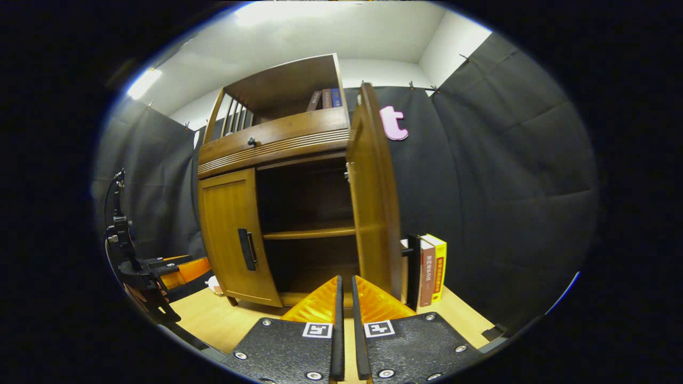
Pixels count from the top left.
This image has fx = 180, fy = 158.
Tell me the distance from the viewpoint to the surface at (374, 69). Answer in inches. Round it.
41in.
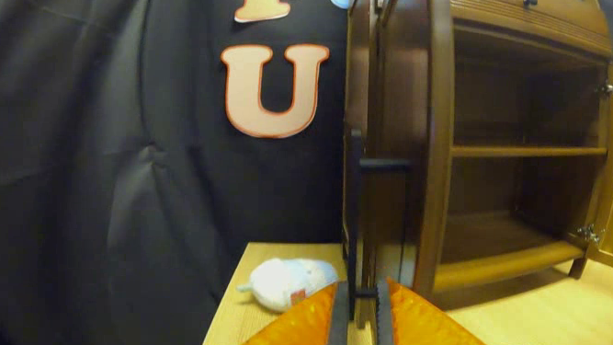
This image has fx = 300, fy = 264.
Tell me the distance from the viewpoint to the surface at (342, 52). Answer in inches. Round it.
32in.
